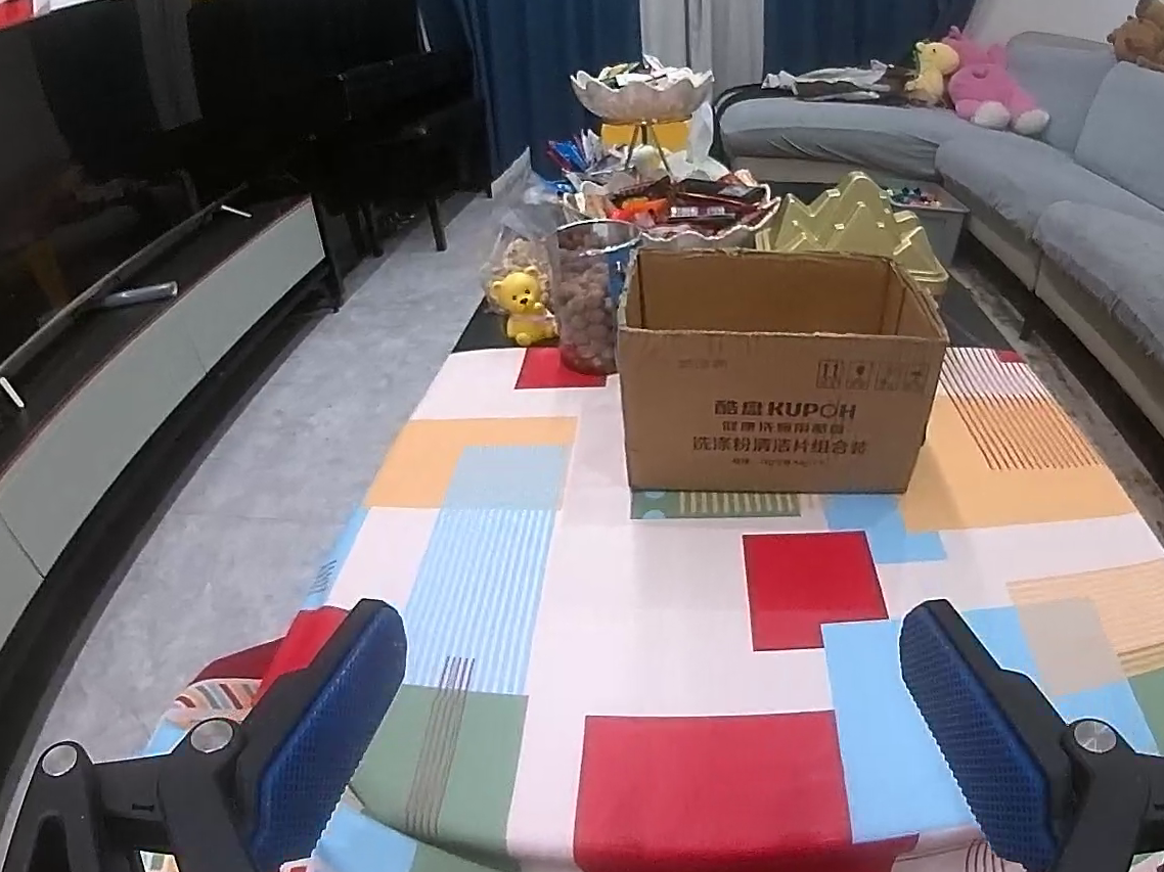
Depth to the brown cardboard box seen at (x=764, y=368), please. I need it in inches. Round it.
17 inches.
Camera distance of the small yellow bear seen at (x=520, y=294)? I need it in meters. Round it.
0.69 meters.
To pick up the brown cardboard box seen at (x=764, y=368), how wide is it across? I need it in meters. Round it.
0.23 meters.
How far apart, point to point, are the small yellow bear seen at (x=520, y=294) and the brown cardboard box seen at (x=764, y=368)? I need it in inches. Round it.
14 inches.
